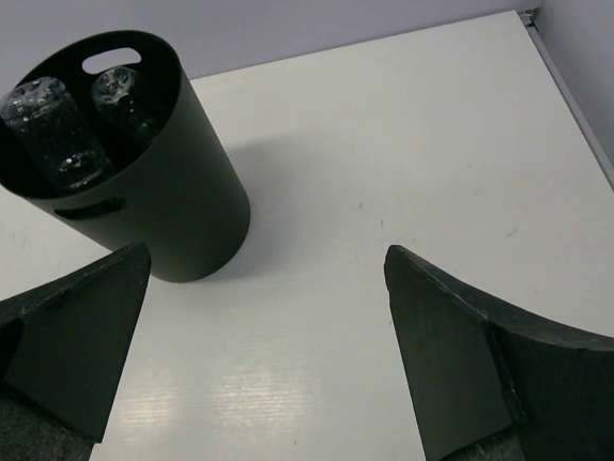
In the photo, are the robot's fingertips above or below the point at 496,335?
above
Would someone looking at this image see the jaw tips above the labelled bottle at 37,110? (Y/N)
N
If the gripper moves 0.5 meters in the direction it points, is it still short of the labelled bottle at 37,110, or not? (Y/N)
N
